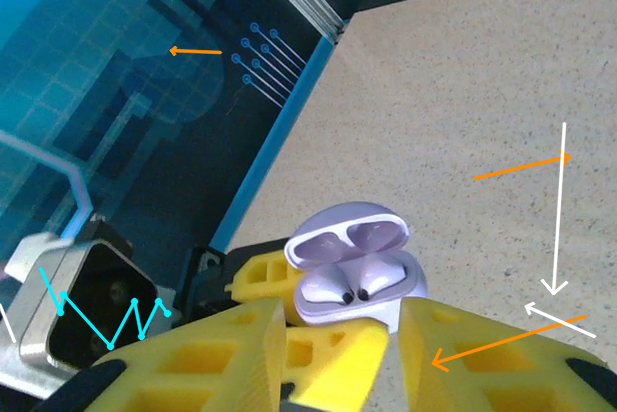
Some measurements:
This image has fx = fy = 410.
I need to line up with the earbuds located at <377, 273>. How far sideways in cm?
right by 1.3 centimeters
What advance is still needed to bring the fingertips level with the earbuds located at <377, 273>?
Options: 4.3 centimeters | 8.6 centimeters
4.3 centimeters
